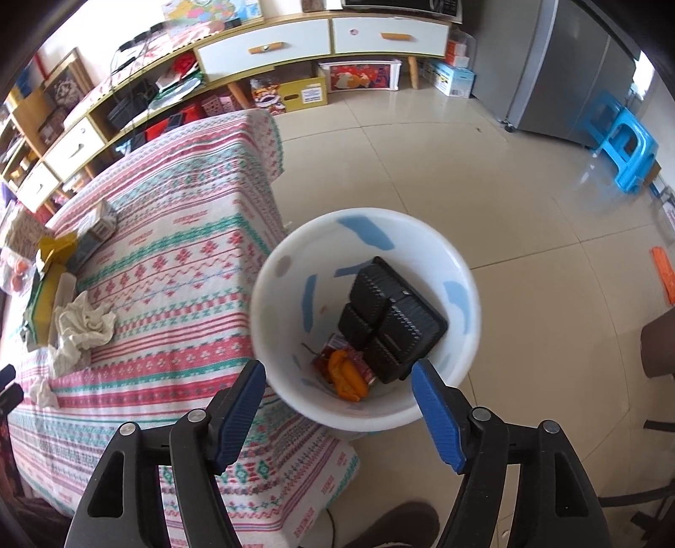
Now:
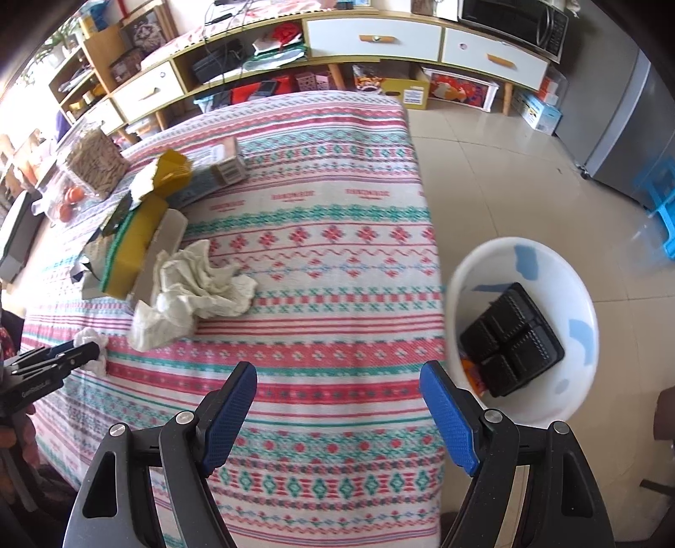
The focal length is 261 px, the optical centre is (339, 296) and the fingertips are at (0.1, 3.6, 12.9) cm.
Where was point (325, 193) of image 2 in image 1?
[159, 228]
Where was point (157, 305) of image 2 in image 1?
[59, 346]
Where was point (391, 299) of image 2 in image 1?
[197, 309]
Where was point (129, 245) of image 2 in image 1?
[41, 307]
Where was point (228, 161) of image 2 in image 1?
[97, 223]
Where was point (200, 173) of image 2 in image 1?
[83, 238]
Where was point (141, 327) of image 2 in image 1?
[51, 362]
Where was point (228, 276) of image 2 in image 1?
[100, 315]
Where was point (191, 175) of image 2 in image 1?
[76, 242]
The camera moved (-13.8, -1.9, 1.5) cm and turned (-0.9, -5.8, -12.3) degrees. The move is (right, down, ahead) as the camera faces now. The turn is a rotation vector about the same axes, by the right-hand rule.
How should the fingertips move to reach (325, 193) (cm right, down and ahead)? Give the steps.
Match in image 1: (159, 228)
Lens distortion: too large to triangulate
Estimated depth ≈ 22.9 cm
Right of the camera ≈ -1.3 cm
Down from the camera ≈ -9.7 cm
From the fingertips = (right, down, depth) - fingertips = (-1.3, -9.7, 22.9) - (0.1, 3.6, 12.9) = (-1.4, -13.3, 10.0) cm
Is that point where the fingertips would close? no
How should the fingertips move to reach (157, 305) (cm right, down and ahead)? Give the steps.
Match in image 1: (59, 346)
Lens distortion: too large to triangulate
Estimated depth ≈ 15.1 cm
Right of the camera ≈ -12.8 cm
Down from the camera ≈ 0.6 cm
From the fingertips = (right, down, depth) - fingertips = (-12.8, 0.6, 15.1) - (0.1, 3.6, 12.9) = (-12.9, -3.0, 2.2) cm
Is that point where the fingertips would close? no
